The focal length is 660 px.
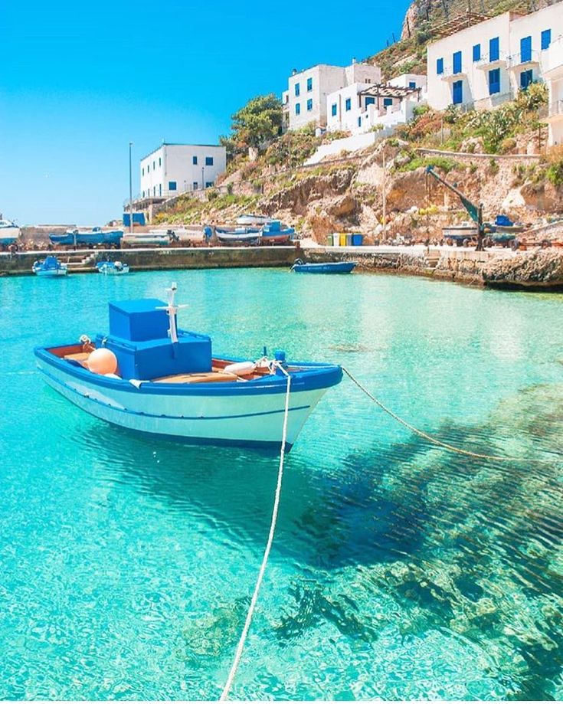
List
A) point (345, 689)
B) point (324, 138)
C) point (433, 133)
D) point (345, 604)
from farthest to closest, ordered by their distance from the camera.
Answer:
point (324, 138) > point (433, 133) > point (345, 604) > point (345, 689)

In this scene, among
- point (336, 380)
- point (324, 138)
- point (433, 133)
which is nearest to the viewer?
point (336, 380)

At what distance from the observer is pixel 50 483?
28.8 feet

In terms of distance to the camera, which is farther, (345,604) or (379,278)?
(379,278)

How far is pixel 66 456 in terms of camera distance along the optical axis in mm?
9812

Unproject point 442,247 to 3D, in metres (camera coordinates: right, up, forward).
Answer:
(10.47, 6.83, 42.75)

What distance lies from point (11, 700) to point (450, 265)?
34.2 metres

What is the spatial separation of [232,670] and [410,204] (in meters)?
48.6

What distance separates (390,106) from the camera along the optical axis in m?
59.3

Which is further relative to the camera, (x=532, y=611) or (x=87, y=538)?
(x=87, y=538)

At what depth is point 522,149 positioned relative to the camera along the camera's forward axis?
44.1 m

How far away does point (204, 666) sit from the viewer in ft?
16.8

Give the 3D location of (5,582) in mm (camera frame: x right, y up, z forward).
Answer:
(-2659, -2223, 6332)

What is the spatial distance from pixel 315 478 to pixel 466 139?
150 ft

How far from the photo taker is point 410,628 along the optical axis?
18.0ft

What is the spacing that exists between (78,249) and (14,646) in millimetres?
51189

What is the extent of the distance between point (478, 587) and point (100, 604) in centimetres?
347

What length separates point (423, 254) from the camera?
40.1 meters

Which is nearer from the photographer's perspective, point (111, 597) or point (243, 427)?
point (111, 597)

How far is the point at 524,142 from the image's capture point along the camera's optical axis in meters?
44.1

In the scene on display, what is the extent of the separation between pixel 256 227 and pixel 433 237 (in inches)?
607

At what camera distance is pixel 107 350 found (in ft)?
36.1

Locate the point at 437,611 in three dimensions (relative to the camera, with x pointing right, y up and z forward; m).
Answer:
(1.36, -2.26, 5.71)
